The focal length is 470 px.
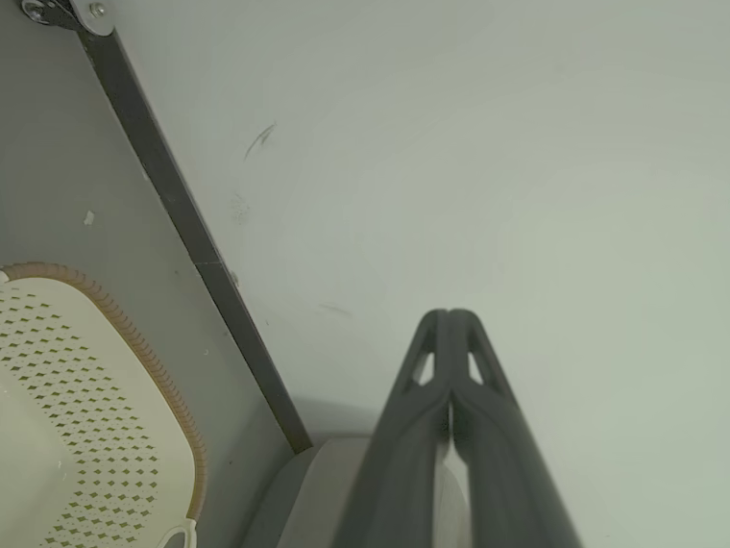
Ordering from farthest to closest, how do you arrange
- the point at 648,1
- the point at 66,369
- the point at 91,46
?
the point at 91,46, the point at 66,369, the point at 648,1

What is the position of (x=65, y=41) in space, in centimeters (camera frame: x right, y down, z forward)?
(-33.4, -26.2, 57.5)

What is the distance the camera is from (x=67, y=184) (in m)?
0.575

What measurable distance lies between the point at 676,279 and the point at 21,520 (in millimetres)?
746

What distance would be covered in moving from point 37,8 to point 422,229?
46.6cm

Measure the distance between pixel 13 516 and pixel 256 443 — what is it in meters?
0.394

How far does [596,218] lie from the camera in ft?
1.736

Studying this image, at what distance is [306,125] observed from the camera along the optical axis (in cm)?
56.2

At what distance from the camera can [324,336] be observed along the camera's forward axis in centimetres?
76.6

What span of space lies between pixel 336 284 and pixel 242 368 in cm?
25.2

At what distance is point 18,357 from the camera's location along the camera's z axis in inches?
18.34

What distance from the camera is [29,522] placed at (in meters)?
0.479

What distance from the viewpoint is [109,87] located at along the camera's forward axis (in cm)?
60.0

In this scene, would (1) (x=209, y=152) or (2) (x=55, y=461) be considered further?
(1) (x=209, y=152)

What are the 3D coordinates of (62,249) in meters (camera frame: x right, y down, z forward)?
(-0.320, -0.027, 0.564)

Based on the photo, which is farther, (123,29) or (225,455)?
(225,455)

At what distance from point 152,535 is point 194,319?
0.332 metres

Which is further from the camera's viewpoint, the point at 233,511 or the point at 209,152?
the point at 233,511

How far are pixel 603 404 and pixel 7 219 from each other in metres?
0.787

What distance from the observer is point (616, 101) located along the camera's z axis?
0.447 m

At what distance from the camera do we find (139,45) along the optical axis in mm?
557

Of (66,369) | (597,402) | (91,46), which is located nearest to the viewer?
(66,369)

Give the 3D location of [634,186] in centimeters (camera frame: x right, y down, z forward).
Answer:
(31.0, -10.1, 49.4)
